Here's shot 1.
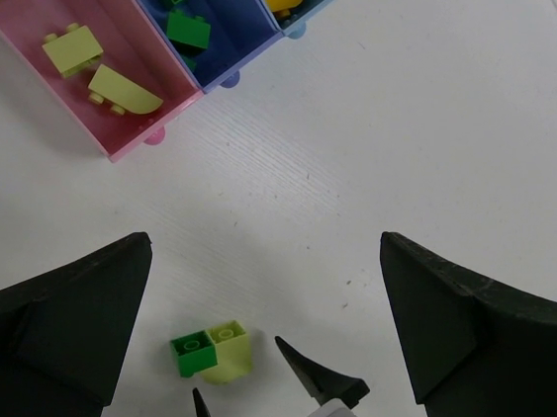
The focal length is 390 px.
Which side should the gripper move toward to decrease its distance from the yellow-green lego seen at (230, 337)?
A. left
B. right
A
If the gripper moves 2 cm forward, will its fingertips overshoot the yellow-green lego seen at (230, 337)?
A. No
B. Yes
A
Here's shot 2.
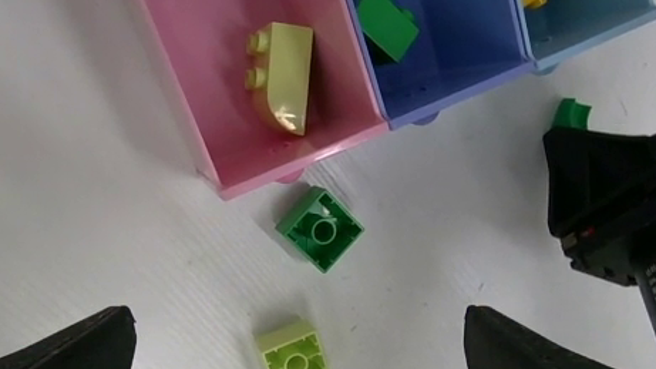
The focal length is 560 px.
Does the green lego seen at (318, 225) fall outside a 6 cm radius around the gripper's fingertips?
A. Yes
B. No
A
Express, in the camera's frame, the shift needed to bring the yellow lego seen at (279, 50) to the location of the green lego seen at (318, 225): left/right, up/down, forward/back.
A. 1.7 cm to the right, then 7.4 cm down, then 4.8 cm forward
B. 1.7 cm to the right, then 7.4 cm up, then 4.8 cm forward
A
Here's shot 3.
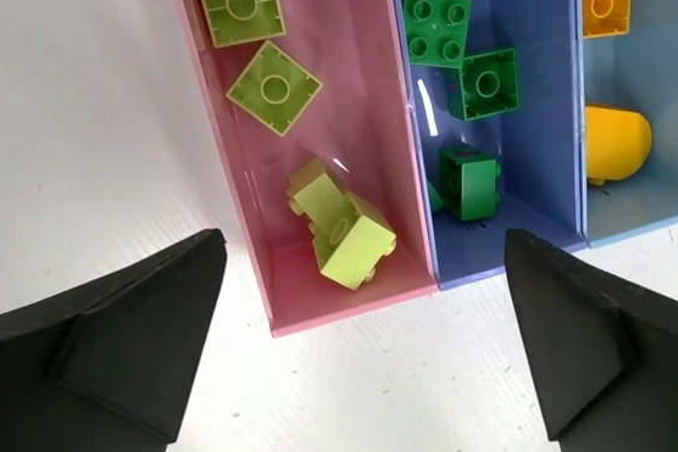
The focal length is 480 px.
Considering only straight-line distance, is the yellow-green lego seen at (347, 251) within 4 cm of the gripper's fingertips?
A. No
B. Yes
A
